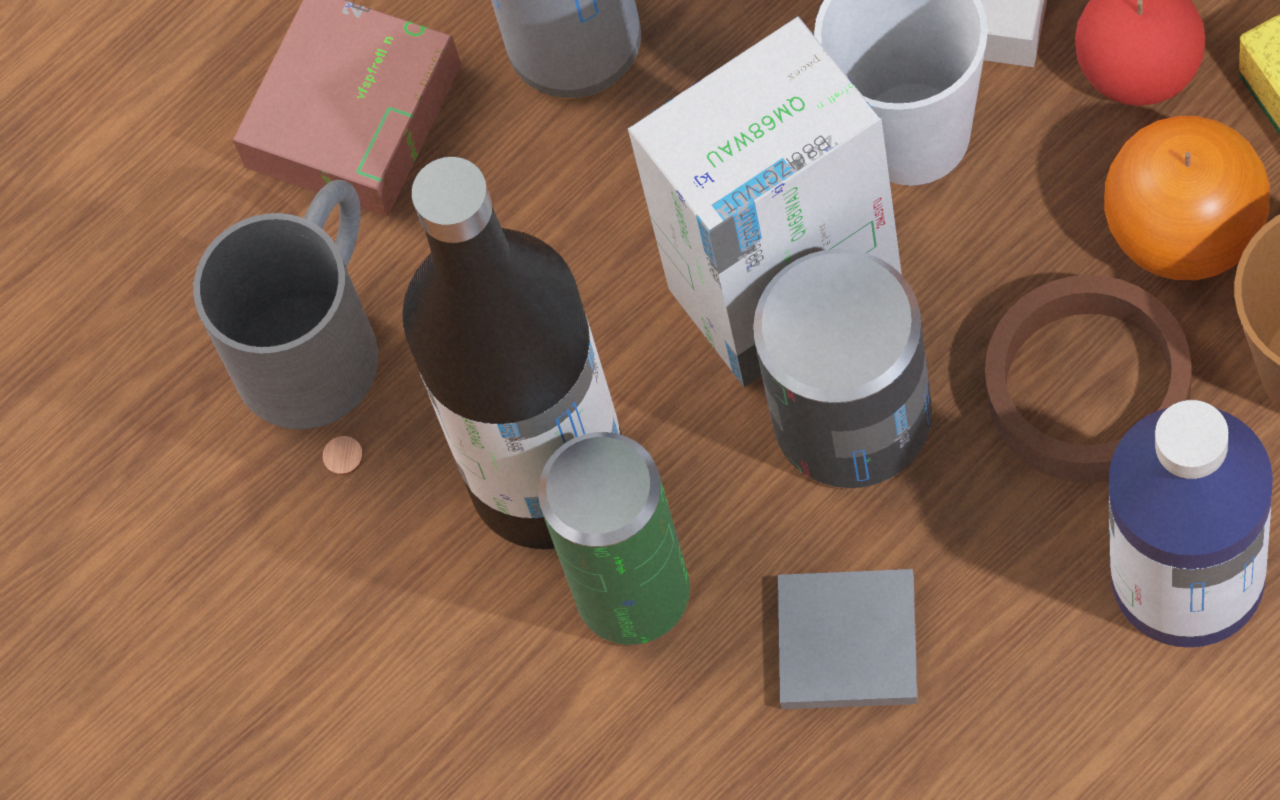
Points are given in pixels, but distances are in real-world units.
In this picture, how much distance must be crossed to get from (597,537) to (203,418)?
0.893ft

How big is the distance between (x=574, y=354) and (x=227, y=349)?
199mm

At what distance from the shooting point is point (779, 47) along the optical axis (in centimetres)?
180.6

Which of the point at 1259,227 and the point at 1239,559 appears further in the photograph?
the point at 1259,227

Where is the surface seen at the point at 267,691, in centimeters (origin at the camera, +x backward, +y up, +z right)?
(-189.7, -13.4, -17.1)

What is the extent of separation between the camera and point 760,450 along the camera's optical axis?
191.6 cm

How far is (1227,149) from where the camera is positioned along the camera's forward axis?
1878 mm

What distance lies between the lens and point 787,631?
6.134ft

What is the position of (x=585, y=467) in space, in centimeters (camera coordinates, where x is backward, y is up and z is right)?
(-177.7, -2.9, -2.3)

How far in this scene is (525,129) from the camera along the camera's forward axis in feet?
6.55

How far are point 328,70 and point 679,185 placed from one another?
0.27 metres

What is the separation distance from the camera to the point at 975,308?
6.340ft

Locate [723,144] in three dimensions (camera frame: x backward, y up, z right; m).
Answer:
(-1.790, 0.111, 0.036)

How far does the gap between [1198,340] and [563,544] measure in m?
0.33

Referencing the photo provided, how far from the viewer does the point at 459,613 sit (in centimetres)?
190.1

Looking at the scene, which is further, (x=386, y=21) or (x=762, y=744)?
(x=386, y=21)

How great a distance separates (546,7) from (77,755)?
1.334 feet

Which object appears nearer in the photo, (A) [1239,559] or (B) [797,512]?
(A) [1239,559]

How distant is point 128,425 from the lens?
195.8 centimetres

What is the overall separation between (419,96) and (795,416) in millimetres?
269

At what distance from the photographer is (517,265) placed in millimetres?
1709
